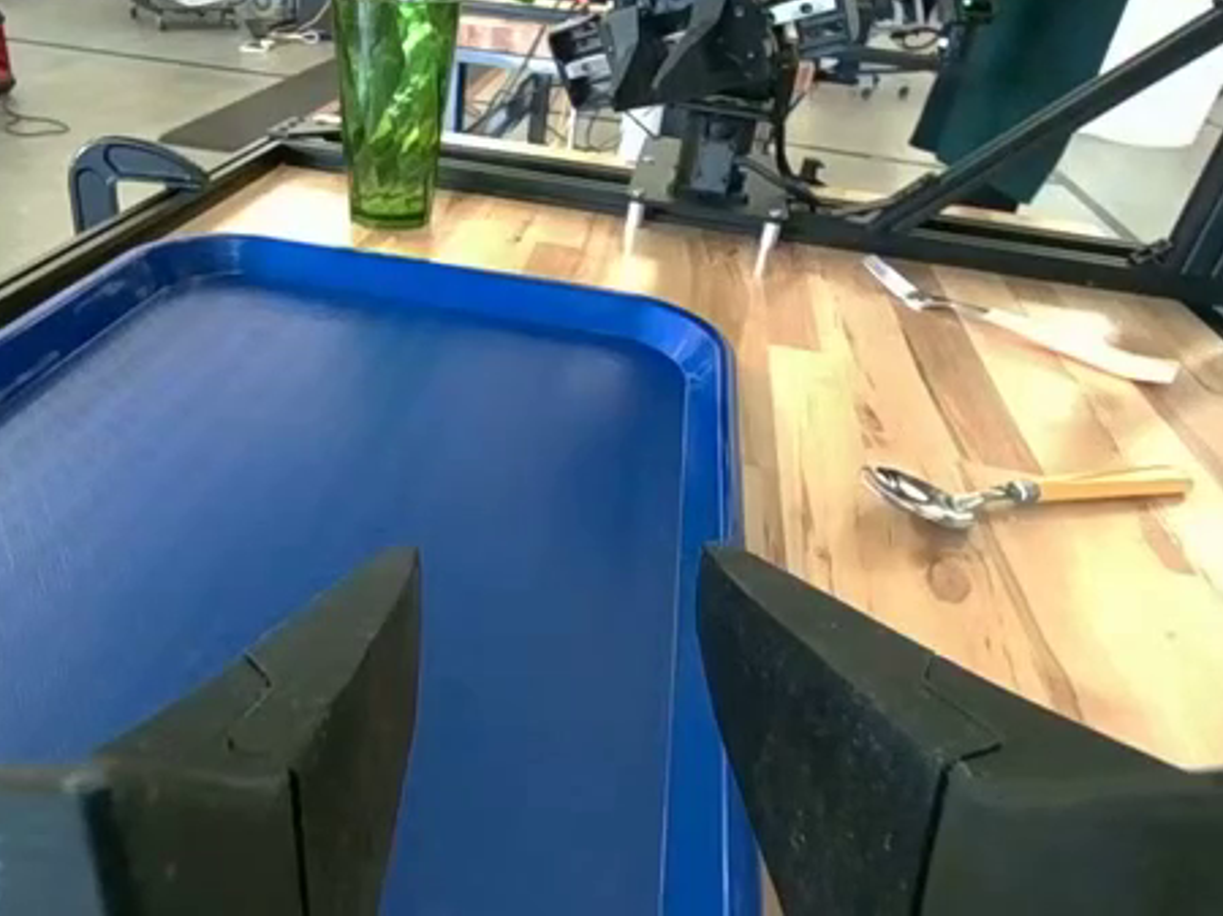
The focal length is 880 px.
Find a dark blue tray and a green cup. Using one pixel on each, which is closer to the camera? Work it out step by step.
Dark blue tray: pixel (275, 409), depth: about 43.1 cm
Green cup: pixel (395, 20), depth: about 59.0 cm
Compare the depths: 43.1 < 59.0
Answer: dark blue tray
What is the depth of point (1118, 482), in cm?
42.2
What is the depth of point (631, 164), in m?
0.806
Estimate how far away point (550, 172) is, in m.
0.776
